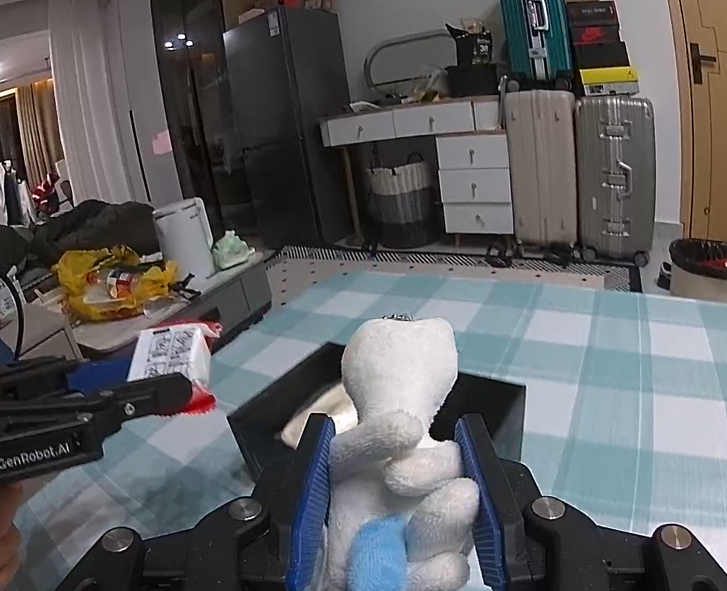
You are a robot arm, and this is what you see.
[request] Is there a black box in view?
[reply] yes
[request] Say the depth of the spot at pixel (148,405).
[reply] 0.6 ft
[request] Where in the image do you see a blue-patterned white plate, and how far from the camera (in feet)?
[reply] not in this picture
